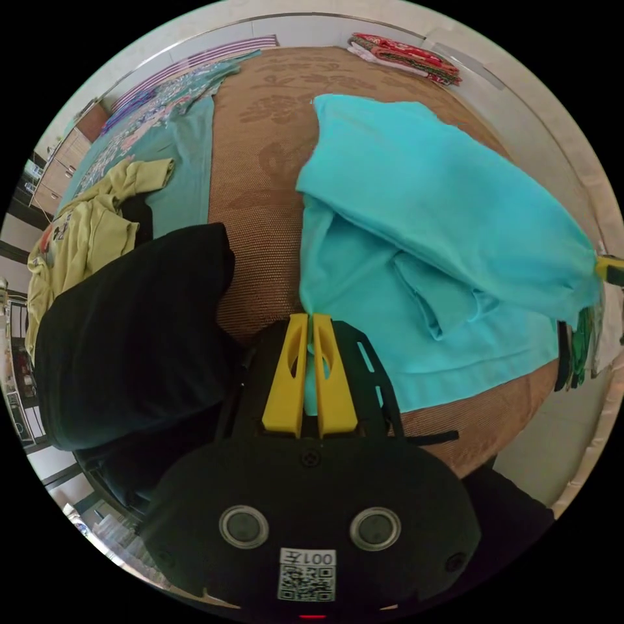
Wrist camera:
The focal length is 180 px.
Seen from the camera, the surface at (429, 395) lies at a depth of 17 centimeters.
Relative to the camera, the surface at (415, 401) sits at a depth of 17 centimeters.
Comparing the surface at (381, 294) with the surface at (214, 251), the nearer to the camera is the surface at (214, 251).
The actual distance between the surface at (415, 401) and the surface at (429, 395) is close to 2 centimeters.
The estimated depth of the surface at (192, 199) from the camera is 18 centimeters.
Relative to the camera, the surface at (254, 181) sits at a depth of 19 centimeters.
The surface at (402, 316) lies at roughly 18 centimeters from the camera.
